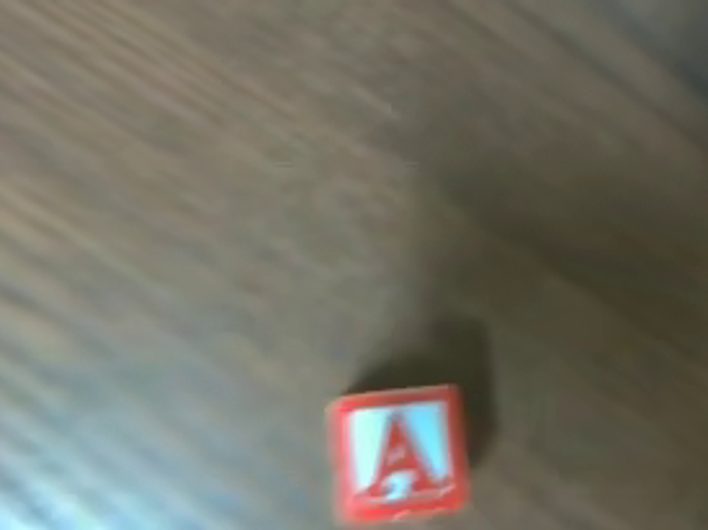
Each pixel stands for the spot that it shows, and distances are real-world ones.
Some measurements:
As the crow flies, the spot at pixel 281,412 to the spot at pixel 178,333 is 3.6 cm.
The spot at pixel 178,333 lies at roughly 23.2 cm from the camera.
A string stretched from the spot at pixel 446,433 to the spot at pixel 178,361 would measure 7.8 cm.
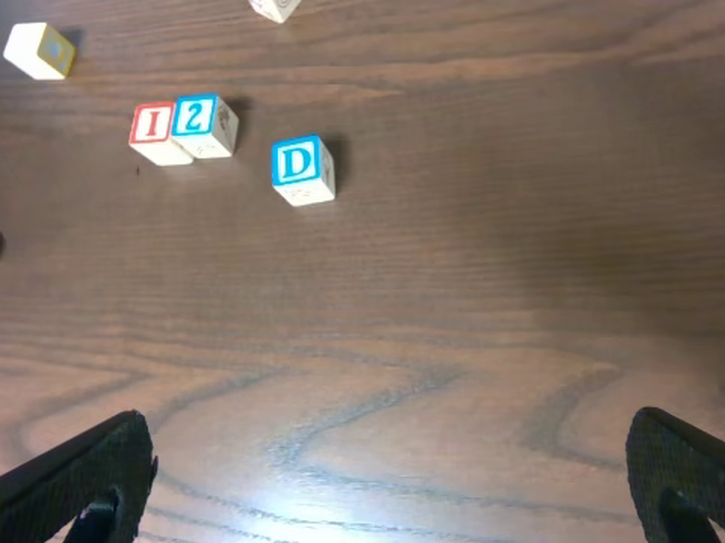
As the crow flies, the spot at pixel 259,94 to the spot at pixel 55,506 is 31.8 cm.
The spot at pixel 636,291 lies at roughly 25.3 cm from the camera.
A string stretched from the spot at pixel 183,293 to the spot at pixel 68,392 would measure 9.9 cm.
